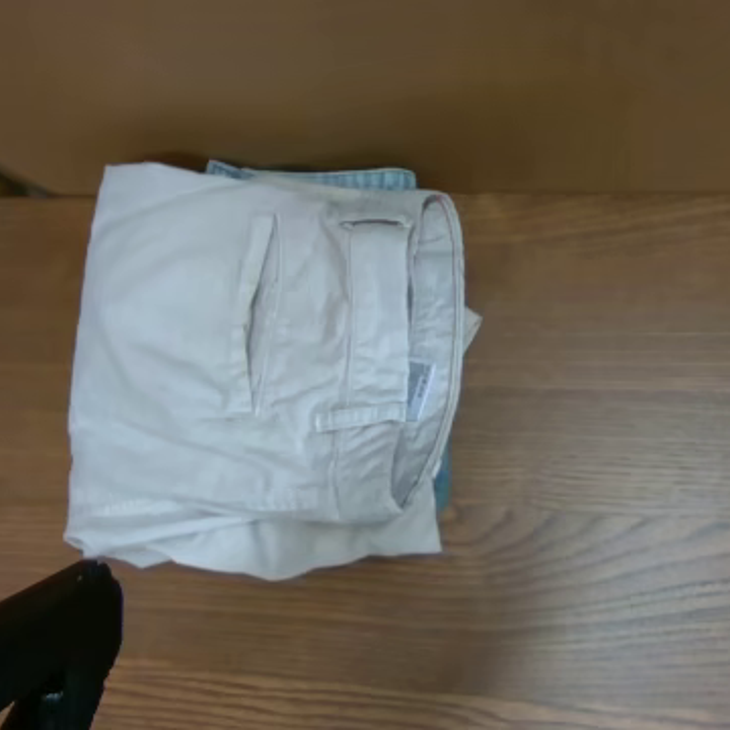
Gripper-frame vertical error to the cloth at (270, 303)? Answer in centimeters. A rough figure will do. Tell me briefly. Shift 8 centimetres down.
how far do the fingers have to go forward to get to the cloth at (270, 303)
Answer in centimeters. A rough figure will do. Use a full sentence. Along the tool axis, the cloth at (270, 303) sits beyond the tool tip by 34 centimetres.
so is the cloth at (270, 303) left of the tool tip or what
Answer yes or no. yes
